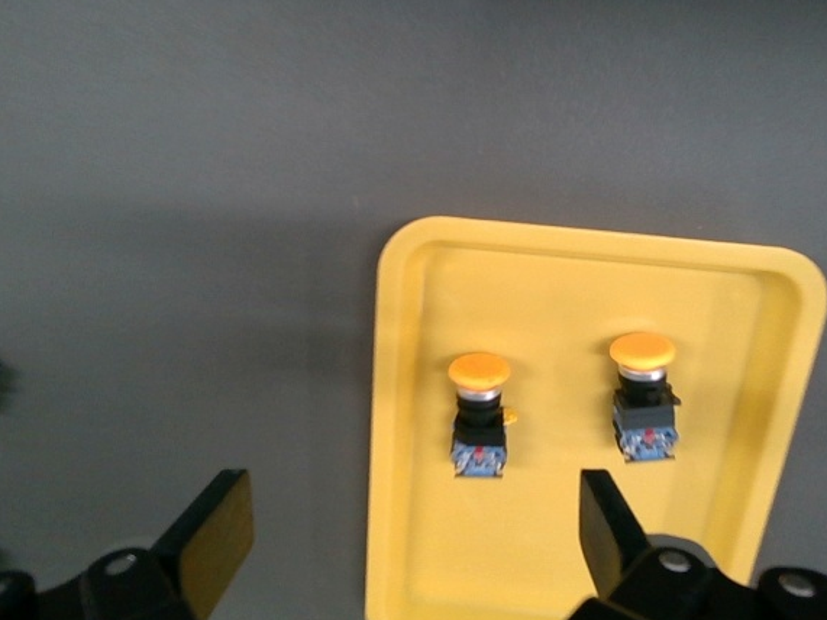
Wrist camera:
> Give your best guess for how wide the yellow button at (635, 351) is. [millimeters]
I'd estimate 38 millimeters.
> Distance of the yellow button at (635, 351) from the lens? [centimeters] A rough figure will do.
Estimated at 35 centimeters.
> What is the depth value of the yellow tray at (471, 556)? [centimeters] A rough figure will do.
That's 43 centimeters.
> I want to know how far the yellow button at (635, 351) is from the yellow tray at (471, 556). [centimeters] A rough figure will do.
I get 21 centimeters.
